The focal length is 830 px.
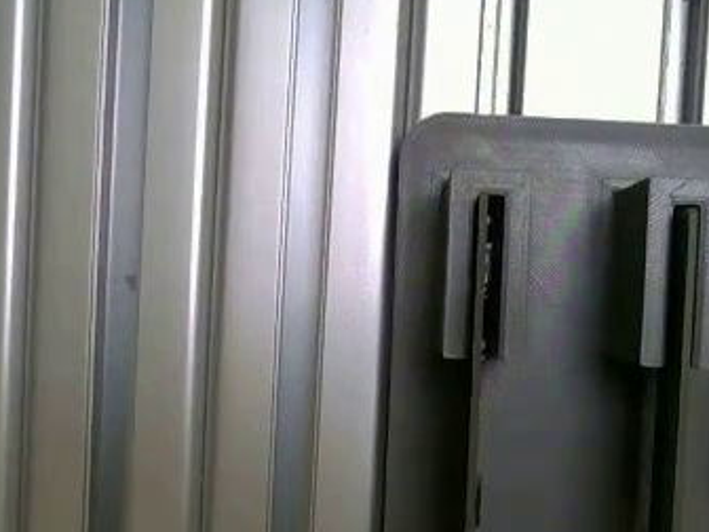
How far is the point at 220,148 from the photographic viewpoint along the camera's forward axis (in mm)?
186

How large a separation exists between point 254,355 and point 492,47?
85 millimetres

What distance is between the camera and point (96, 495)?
184 millimetres

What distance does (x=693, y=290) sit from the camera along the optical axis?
0.146 m

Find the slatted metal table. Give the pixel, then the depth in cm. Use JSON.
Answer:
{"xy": [53, 351], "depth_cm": 18.4}

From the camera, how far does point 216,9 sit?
0.614 feet

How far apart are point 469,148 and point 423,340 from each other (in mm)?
41

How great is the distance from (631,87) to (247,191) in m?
0.086

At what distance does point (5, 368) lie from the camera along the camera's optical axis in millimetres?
184

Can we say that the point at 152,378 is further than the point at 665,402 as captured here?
Yes

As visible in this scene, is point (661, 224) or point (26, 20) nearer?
point (661, 224)

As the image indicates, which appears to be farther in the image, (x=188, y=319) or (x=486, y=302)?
(x=188, y=319)

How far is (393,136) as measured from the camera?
183mm

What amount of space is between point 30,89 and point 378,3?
0.078m

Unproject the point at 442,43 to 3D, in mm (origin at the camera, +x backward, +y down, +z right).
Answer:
(-183, -48, 19)

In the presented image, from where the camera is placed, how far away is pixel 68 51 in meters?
0.187

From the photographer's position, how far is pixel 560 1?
0.182 metres

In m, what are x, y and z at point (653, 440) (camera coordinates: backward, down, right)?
(-0.159, 0.034, 0.059)
